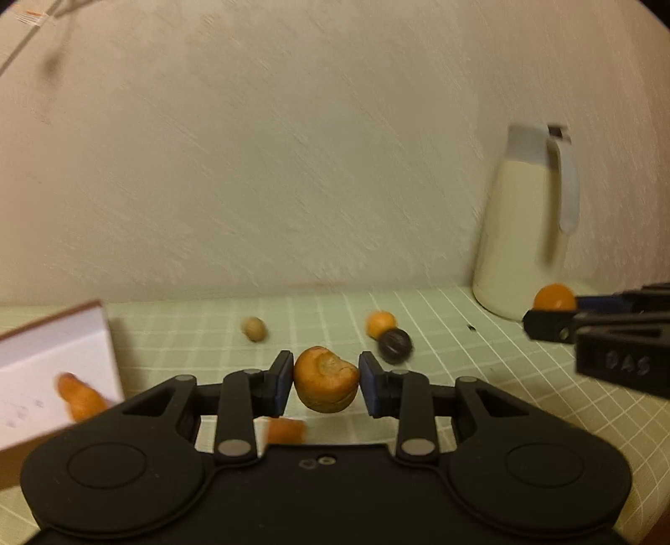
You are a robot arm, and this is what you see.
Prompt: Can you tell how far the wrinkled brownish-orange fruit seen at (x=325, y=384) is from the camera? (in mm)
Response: 127 millimeters

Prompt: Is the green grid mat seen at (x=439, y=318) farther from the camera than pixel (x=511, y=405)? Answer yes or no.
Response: yes

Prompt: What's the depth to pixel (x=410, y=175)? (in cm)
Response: 40.7 centimeters

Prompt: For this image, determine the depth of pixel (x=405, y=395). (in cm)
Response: 8.7 centimeters

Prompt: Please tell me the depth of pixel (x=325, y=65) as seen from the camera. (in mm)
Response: 328 millimeters

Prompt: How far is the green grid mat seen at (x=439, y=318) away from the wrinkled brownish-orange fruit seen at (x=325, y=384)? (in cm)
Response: 30.1 centimeters

